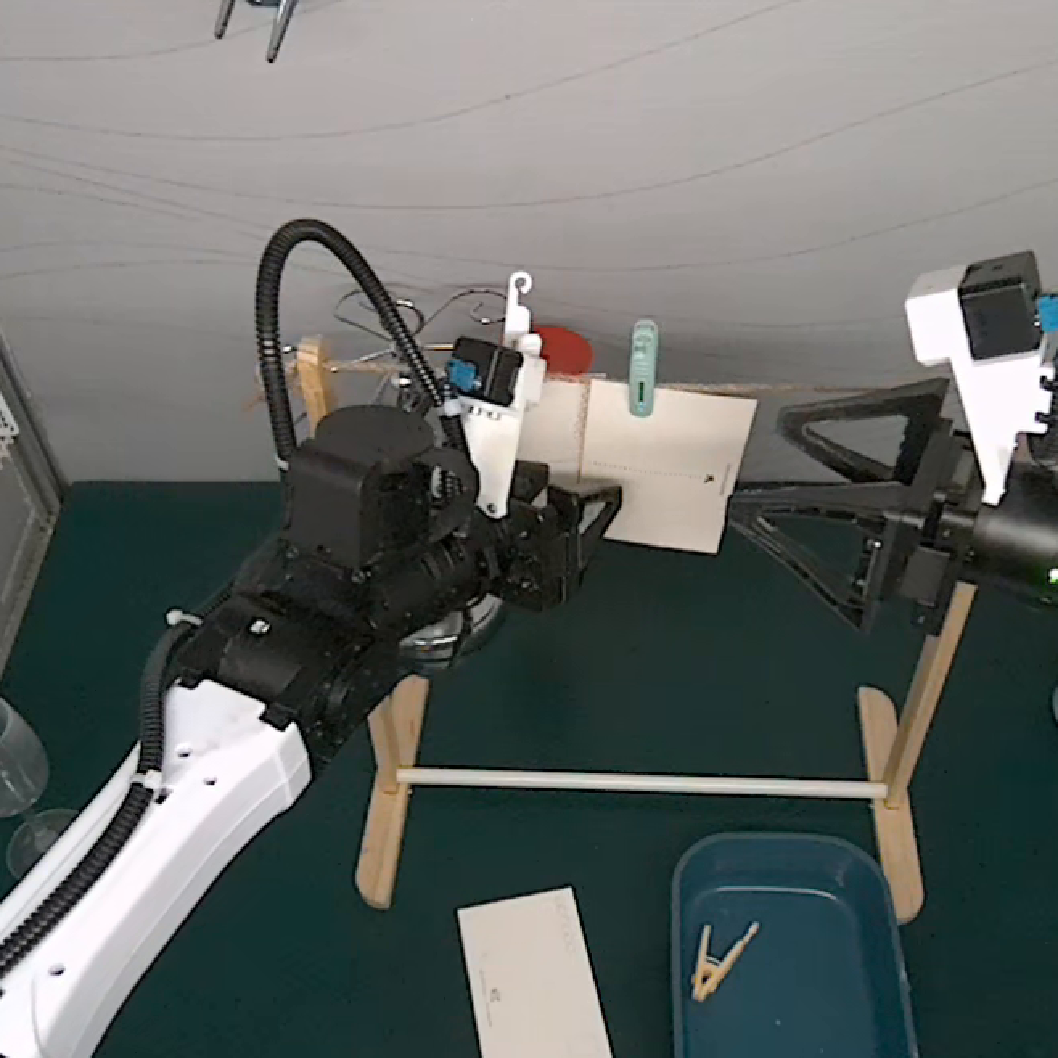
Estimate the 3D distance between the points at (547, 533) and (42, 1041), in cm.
33.9
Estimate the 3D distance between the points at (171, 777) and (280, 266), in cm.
22.9
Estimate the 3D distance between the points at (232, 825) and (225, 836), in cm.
0.5
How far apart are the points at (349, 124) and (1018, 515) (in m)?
0.682
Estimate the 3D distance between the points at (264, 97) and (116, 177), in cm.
15.5
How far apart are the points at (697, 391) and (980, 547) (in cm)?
24.7
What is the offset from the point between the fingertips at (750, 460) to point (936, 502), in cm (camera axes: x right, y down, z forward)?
6.4, 2.5, -7.3
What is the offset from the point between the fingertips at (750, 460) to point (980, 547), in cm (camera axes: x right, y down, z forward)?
8.8, 4.3, -5.3
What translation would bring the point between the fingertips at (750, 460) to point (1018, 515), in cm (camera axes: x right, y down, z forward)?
10.2, 3.0, -6.0
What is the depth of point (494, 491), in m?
0.644
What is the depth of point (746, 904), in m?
0.937
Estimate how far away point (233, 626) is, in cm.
54.7
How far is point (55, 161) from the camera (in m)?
0.961
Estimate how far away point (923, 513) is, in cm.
46.2
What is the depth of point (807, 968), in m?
0.900
